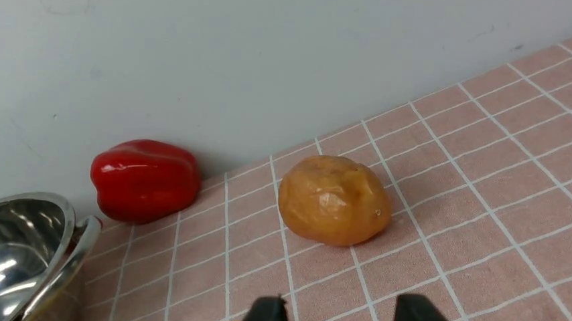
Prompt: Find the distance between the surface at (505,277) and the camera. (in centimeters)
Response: approx. 34.9 cm

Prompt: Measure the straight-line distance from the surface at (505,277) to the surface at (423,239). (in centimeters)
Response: approx. 7.1 cm

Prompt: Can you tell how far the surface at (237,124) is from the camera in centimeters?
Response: approx. 60.3 cm

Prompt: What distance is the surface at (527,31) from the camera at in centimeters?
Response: approx. 57.5 cm

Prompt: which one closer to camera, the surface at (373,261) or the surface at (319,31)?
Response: the surface at (373,261)

